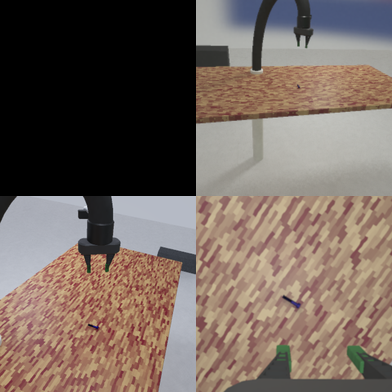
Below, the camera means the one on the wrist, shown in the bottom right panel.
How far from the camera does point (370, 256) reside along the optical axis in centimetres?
39.6

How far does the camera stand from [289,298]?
0.384 m

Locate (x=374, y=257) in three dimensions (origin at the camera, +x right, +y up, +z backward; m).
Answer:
(0.167, 0.077, -0.397)

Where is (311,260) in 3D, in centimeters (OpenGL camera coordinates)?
(3.6, 6.9, -38.4)

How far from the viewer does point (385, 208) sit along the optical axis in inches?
15.15

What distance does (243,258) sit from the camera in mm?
368

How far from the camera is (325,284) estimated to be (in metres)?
0.395

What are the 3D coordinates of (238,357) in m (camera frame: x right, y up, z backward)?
(-0.122, -0.140, -0.398)

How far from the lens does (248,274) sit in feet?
1.226

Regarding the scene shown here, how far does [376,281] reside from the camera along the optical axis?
1.331 ft

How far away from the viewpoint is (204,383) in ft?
1.307

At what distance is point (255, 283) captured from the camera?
37.8 centimetres
